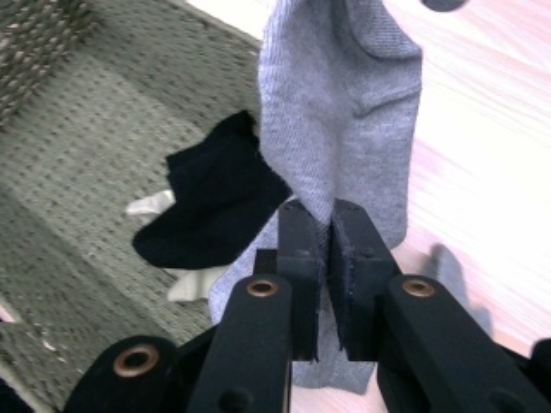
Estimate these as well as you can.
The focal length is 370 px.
**The spot at (364,169) and the spot at (104,202): which is further from the camera?**
the spot at (104,202)

**How far back from the lens is the spot at (78,250)? Round it.**
36 cm

**whether the spot at (40,198) is farther from the viewer than the spot at (295,30)
Return a boolean.**
true

**Compute the depth of the spot at (28,265) in camera coordinates. Round it.**
36 cm

**How far into the scene is the spot at (219,162), counting from the camera? Round it.**
31 cm

**Give an estimate of the distance between the spot at (219,162) and the spot at (40,198). Round it.**
20 cm

**distance from the spot at (78,250) to the spot at (104,202)? Round it.**
5 cm

